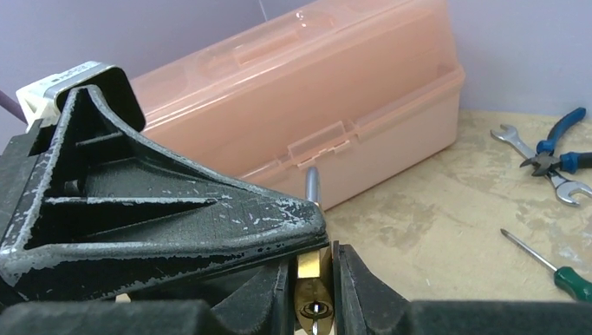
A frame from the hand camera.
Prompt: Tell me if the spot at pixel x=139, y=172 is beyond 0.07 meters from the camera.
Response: Yes

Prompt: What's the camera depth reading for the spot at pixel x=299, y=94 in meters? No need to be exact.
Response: Its depth is about 0.41 meters.

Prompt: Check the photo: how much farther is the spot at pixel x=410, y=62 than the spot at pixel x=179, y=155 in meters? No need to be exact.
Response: Depth difference is 0.29 meters.

